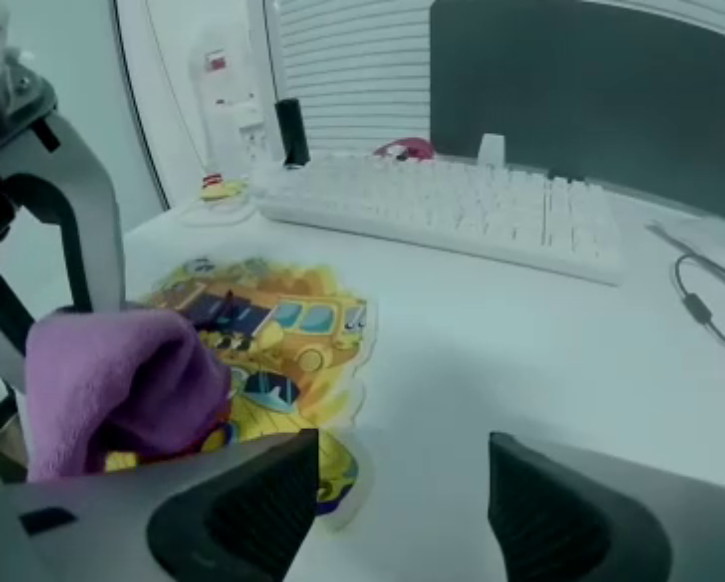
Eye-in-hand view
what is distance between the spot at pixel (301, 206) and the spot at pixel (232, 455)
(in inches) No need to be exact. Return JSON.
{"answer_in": 11}
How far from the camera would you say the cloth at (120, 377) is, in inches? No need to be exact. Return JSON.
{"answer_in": 3}
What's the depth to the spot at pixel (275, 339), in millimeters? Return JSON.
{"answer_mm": 189}
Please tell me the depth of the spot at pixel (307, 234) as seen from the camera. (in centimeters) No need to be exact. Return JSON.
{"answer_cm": 30}
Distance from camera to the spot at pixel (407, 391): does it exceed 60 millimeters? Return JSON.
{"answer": true}
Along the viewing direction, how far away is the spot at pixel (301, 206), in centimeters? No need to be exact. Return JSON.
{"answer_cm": 31}
